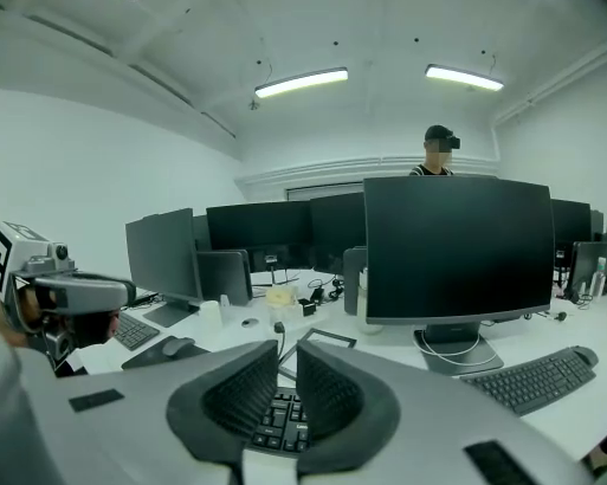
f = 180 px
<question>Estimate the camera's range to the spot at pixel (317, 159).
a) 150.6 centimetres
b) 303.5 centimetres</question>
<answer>b</answer>
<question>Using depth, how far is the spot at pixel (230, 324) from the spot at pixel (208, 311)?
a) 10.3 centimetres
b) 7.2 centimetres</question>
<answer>a</answer>
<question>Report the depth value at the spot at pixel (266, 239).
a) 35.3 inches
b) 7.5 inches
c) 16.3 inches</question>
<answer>a</answer>
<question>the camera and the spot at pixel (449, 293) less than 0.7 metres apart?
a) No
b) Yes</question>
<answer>b</answer>
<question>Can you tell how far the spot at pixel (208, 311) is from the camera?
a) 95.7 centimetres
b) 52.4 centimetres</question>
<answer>b</answer>
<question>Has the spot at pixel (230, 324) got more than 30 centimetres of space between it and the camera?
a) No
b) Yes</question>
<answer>b</answer>
